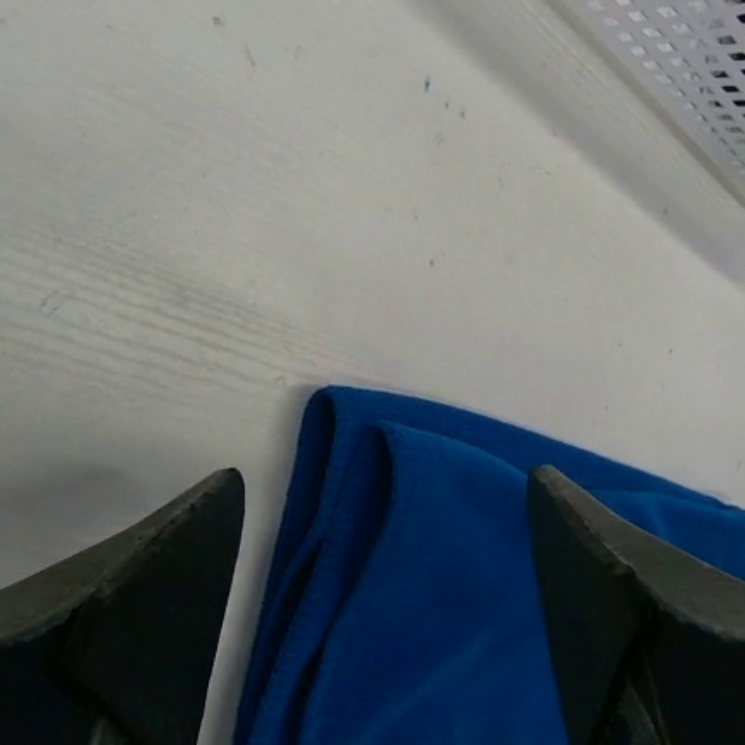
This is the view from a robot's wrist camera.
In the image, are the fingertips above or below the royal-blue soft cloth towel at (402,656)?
In the image, the fingertips are above the royal-blue soft cloth towel at (402,656).
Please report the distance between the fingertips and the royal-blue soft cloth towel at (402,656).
The separation between the fingertips and the royal-blue soft cloth towel at (402,656) measures 106 mm.
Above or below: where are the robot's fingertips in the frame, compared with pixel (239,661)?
In the frame, the robot's fingertips are above pixel (239,661).
